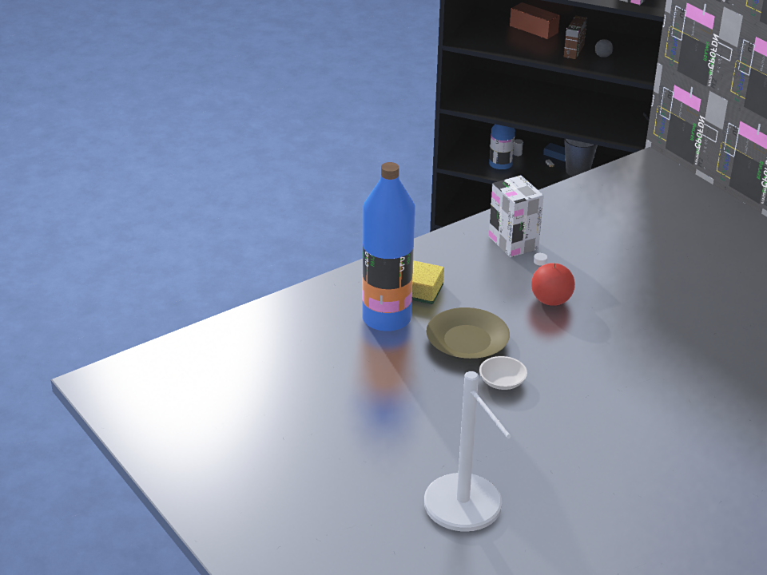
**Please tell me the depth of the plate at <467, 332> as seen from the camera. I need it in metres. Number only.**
2.52

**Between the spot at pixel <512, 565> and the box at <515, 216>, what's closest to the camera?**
spot at pixel <512, 565>

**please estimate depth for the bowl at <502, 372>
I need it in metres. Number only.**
2.43

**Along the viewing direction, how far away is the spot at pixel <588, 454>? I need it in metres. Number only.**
2.28

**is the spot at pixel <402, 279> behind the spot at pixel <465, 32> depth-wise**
no

